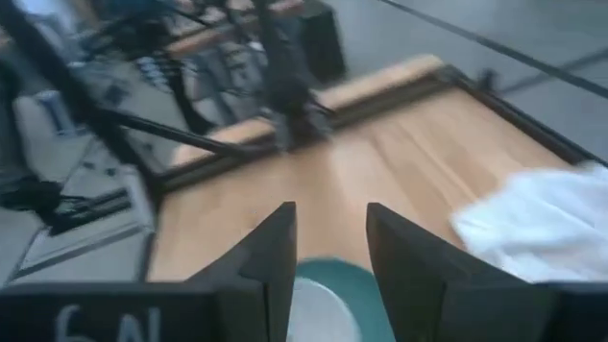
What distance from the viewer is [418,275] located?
6.8 centimetres

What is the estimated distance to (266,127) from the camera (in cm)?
79.2

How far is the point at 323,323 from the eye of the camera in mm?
362

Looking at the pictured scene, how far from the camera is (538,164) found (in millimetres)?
489

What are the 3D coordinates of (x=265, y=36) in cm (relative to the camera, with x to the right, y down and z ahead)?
(-7.7, -27.0, 62.7)

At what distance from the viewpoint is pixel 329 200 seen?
56.2 cm

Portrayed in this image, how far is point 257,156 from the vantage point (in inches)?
27.83

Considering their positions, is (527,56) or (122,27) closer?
(122,27)

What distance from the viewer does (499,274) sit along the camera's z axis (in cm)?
6.2

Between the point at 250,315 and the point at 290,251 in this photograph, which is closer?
the point at 250,315

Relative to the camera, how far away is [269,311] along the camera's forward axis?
0.219ft

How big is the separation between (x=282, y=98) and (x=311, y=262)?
34.9 centimetres

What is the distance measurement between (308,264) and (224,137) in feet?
1.57

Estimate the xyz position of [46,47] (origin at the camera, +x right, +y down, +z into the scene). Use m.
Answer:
(-0.421, -0.202, 0.501)

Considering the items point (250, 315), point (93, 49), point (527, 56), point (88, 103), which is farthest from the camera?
point (527, 56)

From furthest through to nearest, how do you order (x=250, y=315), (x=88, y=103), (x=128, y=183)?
(x=128, y=183)
(x=88, y=103)
(x=250, y=315)

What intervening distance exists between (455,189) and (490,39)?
2.78 m

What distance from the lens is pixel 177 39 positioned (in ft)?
5.92

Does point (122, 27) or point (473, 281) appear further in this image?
point (122, 27)

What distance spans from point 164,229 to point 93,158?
270.8cm

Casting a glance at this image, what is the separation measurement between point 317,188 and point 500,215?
0.973 feet

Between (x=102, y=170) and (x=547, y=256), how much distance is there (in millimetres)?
2985

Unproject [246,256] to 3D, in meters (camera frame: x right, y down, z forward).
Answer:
(-0.013, 0.019, 0.068)
